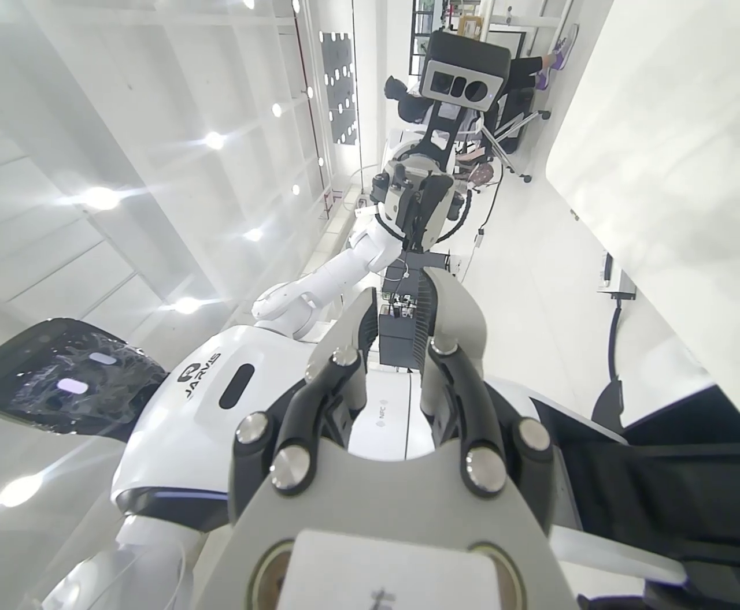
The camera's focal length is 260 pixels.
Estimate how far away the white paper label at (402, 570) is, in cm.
4.5
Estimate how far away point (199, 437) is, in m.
0.342
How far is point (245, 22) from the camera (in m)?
4.584
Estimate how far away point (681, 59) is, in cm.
29.5
